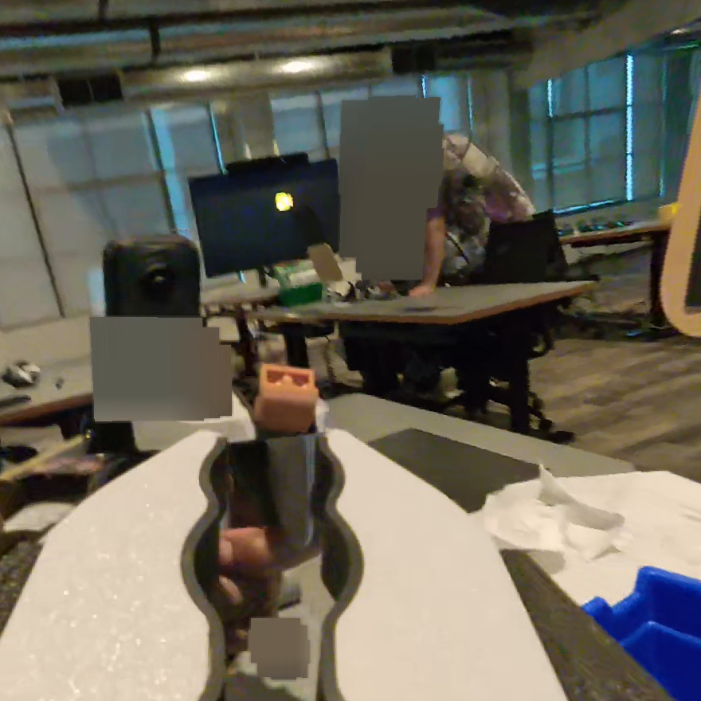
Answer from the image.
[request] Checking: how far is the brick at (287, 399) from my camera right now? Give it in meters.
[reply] It's roughly 0.181 m from the lens.
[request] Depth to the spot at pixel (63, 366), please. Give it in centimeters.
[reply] 278.9 cm from the camera.
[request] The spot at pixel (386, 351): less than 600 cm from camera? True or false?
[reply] true
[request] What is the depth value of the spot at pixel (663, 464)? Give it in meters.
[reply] I'd say 2.666 m.
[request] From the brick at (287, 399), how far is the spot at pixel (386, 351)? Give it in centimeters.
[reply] About 365.9 cm apart.
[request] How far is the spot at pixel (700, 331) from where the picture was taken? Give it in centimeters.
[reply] I'd estimate 55.0 cm.
